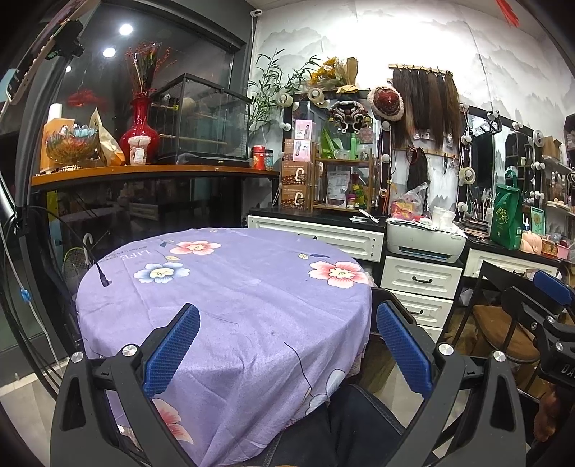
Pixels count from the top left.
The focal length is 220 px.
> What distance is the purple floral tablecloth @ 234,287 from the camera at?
It's about 16.9 inches away.
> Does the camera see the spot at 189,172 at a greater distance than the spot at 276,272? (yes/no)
yes
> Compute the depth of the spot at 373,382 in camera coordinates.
23.7 inches.
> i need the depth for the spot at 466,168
That's 37.1 inches.
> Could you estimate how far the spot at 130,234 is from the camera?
63.1 inches or so.
